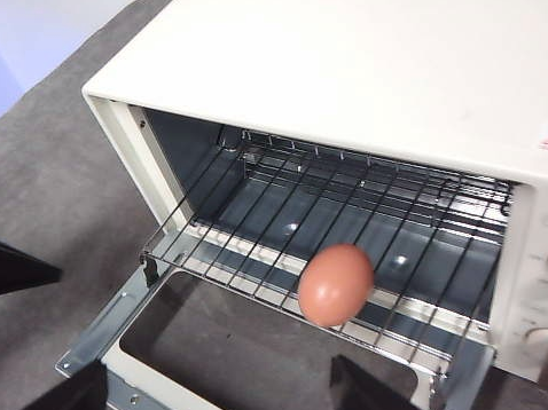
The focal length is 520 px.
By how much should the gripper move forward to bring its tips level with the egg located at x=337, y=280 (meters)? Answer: Around 0.207 m.
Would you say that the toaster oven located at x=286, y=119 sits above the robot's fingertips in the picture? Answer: Yes.
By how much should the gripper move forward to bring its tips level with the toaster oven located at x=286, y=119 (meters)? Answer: Around 0.183 m.
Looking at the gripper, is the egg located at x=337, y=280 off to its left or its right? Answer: Right.
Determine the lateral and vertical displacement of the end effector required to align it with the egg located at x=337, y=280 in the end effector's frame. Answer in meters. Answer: Right by 0.079 m, down by 0.070 m.
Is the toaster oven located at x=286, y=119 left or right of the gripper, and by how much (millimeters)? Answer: Right by 36 mm.
